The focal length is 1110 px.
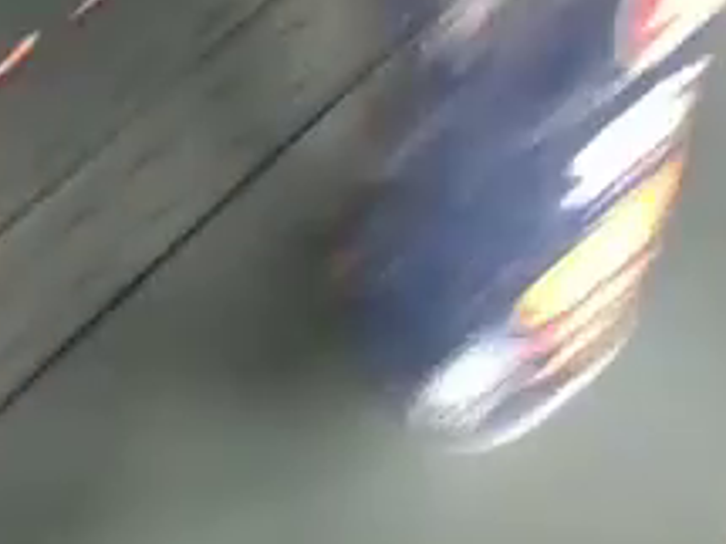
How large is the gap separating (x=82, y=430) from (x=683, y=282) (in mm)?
152

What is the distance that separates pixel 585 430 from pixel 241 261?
0.301ft

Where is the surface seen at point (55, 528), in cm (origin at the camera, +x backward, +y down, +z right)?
(-25.0, 5.7, -6.9)

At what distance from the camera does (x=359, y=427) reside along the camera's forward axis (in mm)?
265

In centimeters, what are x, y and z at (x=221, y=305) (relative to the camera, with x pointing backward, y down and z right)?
(-27.6, 0.8, -3.5)

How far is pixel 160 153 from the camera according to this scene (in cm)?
23.7

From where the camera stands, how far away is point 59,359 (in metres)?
0.27

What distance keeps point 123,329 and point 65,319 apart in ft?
0.09

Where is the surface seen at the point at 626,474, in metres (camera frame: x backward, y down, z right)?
(-0.263, 0.047, 0.060)

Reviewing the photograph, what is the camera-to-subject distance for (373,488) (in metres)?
0.26

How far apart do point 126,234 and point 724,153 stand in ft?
0.53

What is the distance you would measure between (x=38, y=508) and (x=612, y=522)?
0.423 feet

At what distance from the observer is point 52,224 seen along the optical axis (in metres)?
0.22

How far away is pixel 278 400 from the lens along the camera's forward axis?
0.27 metres

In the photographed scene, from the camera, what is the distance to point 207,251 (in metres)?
0.28

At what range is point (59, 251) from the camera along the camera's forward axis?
9.11 inches

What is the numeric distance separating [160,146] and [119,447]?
7.2 centimetres

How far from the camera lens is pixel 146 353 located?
27.0cm
